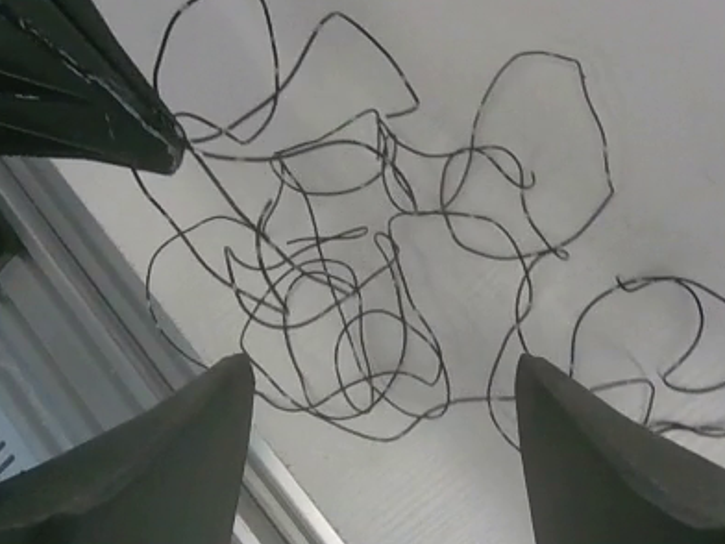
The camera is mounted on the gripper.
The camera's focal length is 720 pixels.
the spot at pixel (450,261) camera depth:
38 cm
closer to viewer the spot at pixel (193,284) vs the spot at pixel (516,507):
The spot at pixel (516,507)
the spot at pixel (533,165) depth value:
37 cm
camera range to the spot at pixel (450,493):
38 cm
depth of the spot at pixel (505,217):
38 cm
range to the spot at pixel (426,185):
39 cm
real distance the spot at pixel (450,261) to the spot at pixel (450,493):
12 cm
